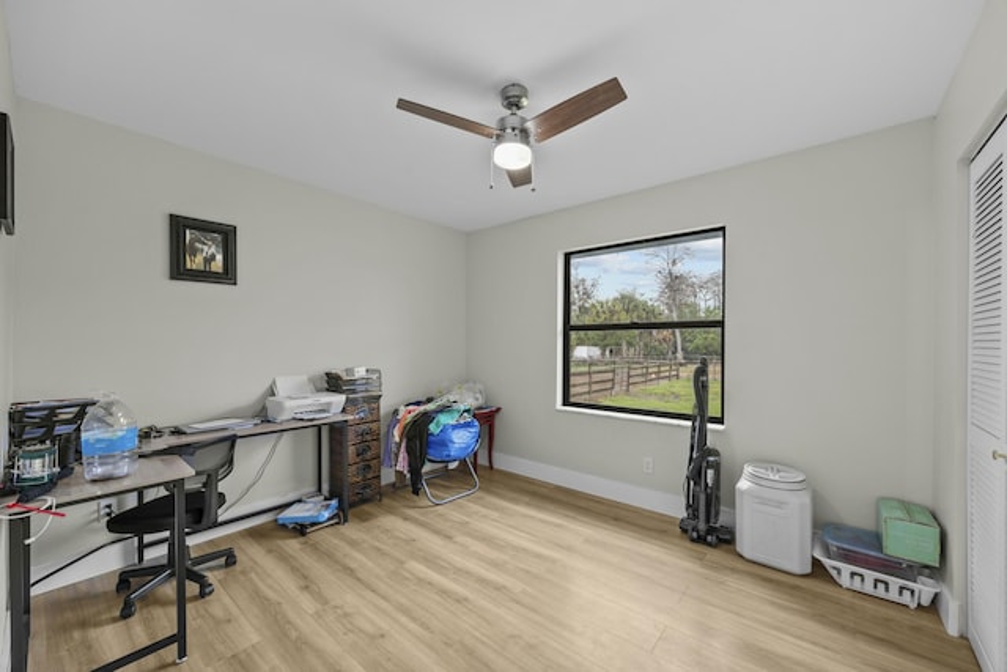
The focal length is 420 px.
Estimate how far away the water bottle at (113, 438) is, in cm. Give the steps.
Endpoints: (109, 395), (109, 479)
Physical size ≈ 35.9 cm
Apparent size = 479 - 395 = 84 px
Distance from the camera = focal length · physical size / apparent size = 420 · 35.9 / 84 = 179.5 cm
